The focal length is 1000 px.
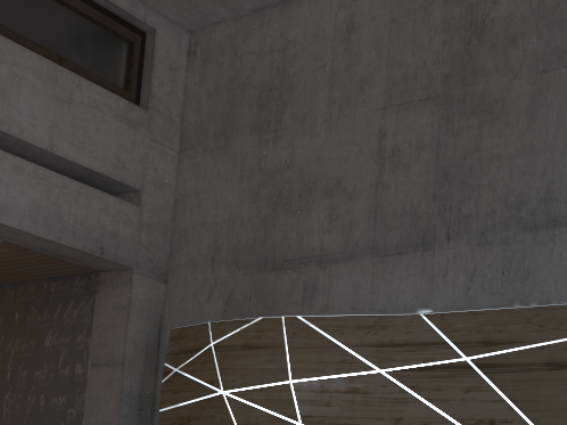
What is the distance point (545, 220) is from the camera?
5.58 metres

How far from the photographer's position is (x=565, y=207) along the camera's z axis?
5.53 m

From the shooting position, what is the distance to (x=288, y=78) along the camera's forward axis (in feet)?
23.6

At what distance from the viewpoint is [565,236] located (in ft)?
18.0

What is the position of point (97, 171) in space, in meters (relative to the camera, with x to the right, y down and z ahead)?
(-1.24, -0.25, 7.06)

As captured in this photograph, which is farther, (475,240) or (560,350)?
(475,240)

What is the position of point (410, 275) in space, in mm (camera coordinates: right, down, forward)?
(762, 366, 6050)

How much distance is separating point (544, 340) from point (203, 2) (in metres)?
3.62

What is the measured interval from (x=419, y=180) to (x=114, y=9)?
2.63 metres

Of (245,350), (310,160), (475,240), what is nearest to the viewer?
(475,240)

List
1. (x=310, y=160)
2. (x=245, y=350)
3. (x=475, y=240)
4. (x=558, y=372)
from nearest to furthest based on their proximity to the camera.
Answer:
(x=558, y=372) → (x=475, y=240) → (x=245, y=350) → (x=310, y=160)

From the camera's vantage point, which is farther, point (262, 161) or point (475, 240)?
point (262, 161)

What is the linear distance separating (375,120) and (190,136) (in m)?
1.65

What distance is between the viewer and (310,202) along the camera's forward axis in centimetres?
673

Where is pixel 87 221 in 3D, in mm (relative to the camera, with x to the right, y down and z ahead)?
(-1300, 76, 6922)

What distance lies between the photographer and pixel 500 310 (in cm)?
554

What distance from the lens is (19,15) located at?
6929 millimetres

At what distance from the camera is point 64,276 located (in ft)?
25.0

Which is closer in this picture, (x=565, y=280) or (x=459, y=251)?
(x=565, y=280)

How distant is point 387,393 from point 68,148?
2.71 m

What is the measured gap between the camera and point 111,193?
747cm

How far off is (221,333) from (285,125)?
1.51 metres

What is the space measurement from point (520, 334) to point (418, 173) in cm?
129
